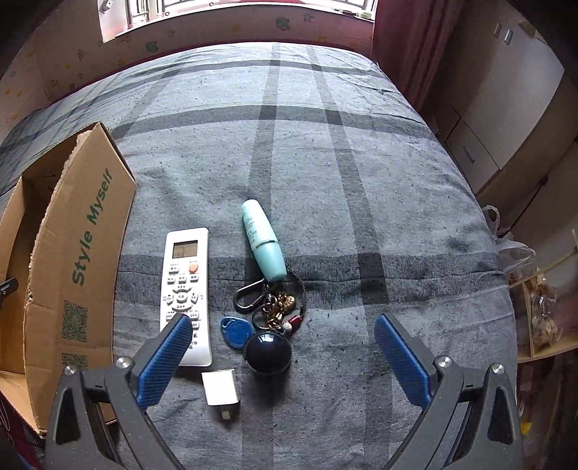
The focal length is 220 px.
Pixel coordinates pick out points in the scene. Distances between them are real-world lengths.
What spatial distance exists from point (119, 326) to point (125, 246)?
3.67 inches

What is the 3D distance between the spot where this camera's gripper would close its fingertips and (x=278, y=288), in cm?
8.0

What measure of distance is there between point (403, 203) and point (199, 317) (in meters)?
0.275

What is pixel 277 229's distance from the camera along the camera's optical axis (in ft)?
0.771

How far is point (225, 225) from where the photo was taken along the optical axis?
0.233 m

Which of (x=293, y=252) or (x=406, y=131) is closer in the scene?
(x=293, y=252)

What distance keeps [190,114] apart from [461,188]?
1.646 ft

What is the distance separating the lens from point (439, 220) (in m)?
0.253

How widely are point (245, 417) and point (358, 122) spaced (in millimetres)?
459

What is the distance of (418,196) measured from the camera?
0.270 metres

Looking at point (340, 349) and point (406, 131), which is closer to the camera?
point (340, 349)

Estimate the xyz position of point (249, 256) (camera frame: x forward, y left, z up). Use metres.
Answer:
(0.221, 0.035, -0.006)

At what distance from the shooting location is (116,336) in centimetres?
16.9

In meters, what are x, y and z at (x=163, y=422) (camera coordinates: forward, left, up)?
(0.137, 0.113, -0.160)

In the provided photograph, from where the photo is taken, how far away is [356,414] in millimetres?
156

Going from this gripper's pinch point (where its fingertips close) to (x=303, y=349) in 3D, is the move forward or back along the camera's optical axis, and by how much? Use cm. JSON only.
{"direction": "forward", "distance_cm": 5.3}

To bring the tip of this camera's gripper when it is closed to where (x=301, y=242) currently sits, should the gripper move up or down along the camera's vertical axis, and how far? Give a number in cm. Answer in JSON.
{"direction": "up", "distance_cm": 4.6}

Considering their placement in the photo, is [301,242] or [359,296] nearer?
[359,296]

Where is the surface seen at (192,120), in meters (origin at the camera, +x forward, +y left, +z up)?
(0.323, 0.166, 0.233)

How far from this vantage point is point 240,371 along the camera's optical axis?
17.4 centimetres

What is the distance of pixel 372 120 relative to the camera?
0.352 meters

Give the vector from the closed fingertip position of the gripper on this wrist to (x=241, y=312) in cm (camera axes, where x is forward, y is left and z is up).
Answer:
(6.9, 4.1, -2.1)

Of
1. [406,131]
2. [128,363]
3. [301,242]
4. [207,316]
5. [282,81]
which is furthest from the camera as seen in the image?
[282,81]

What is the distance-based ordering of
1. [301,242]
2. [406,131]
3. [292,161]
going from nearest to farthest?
[301,242]
[292,161]
[406,131]

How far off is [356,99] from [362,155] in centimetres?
20.9

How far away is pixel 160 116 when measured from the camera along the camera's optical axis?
332 mm

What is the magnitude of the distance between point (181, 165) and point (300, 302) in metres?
0.243
